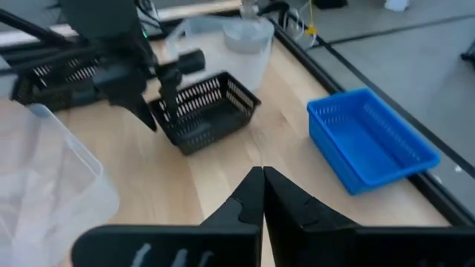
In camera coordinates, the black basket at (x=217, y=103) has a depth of 18.1 inches.
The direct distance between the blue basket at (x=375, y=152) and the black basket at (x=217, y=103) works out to 11.1 inches.
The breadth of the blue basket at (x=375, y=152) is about 4.7 inches.
